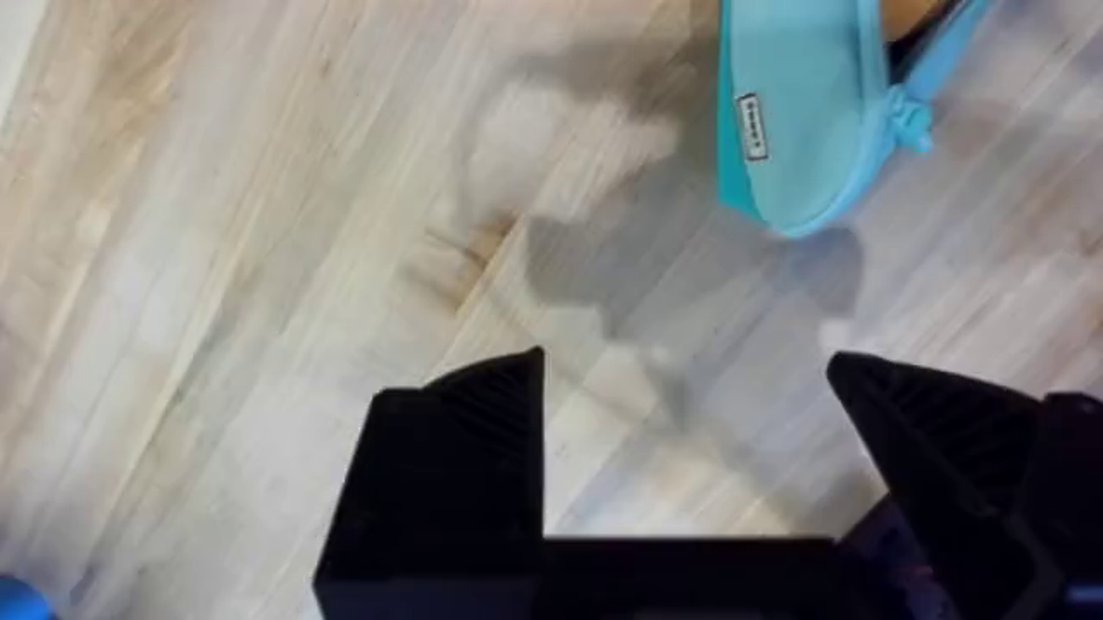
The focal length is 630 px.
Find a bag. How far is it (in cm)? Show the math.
Pixel: (802, 121)
Edge pixels: (718, 115), (930, 121)
Apparent span = √((930 - 718)² + (121 - 115)²) = 212 px
True span ≈ 10.3 cm
Depth = focal length × true span / apparent span = 630 × 10.3 / 212 = 30.6 cm
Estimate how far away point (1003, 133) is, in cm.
33.5
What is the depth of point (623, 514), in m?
0.424
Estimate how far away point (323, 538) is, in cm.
46.4
